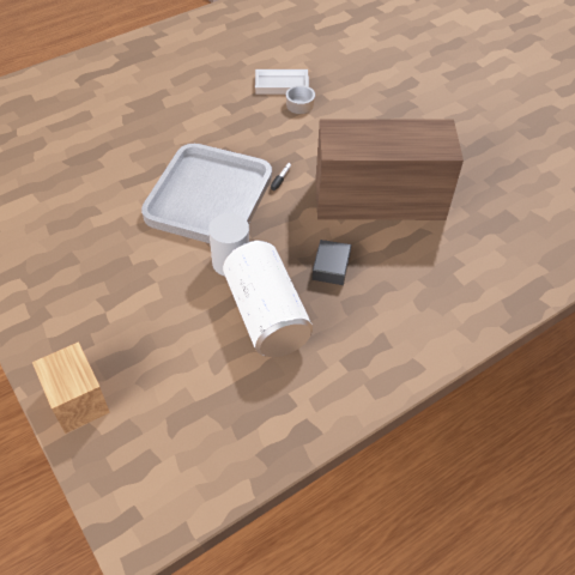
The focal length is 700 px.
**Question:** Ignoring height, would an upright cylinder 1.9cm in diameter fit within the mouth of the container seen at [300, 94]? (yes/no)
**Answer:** Yes

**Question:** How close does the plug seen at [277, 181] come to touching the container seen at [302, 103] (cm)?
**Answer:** 11.5cm

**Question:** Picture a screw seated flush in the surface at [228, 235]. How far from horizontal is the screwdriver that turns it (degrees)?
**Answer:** 90°

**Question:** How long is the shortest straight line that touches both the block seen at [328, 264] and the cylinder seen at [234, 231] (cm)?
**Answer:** 7.9cm

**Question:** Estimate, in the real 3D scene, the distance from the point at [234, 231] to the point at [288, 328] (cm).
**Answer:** 14.4cm

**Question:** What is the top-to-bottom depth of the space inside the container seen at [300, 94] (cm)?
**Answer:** 1.7cm

